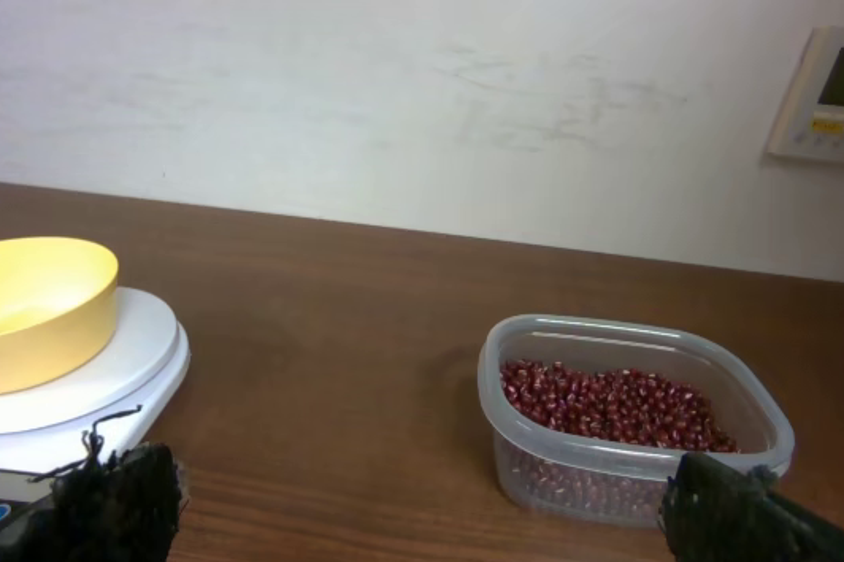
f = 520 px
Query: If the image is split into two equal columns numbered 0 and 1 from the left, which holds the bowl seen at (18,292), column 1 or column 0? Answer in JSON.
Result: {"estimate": "column 0"}
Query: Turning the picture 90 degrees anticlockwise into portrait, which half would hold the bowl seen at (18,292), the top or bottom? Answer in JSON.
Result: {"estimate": "bottom"}
